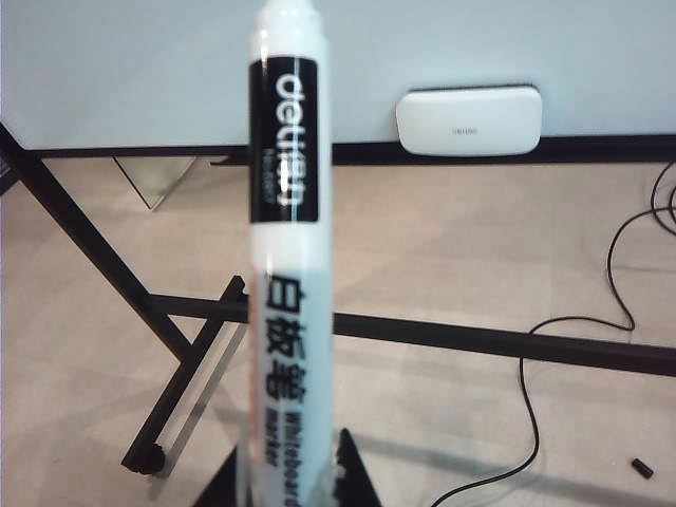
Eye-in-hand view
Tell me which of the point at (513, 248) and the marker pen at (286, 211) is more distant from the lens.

point at (513, 248)

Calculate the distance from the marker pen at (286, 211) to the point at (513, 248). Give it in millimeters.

1260

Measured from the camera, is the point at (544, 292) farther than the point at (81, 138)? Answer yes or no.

Yes.

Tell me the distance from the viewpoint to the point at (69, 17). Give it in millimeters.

534

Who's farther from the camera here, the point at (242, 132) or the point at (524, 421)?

point at (524, 421)

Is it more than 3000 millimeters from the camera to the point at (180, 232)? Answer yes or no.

No.

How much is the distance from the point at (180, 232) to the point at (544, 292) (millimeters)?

1203

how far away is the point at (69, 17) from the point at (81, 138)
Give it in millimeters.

196

